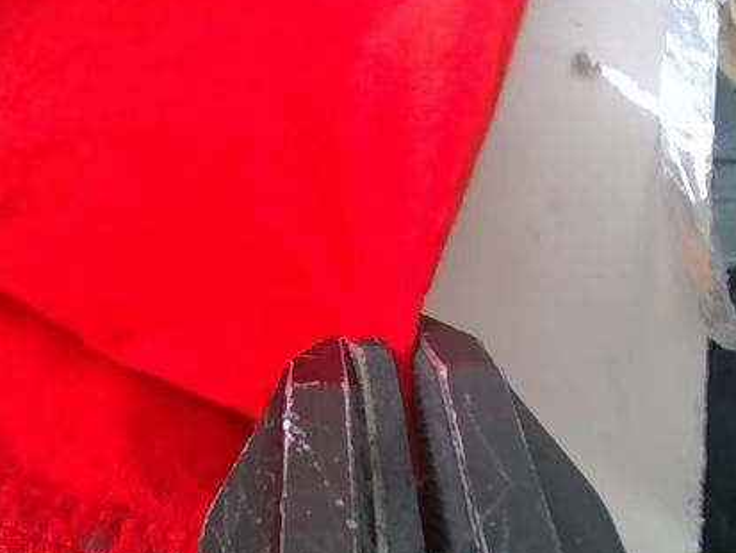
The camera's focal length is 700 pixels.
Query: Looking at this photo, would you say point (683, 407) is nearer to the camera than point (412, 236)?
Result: no
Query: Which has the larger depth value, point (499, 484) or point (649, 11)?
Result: point (649, 11)
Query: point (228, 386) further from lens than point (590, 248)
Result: no
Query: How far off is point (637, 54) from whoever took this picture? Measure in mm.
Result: 241
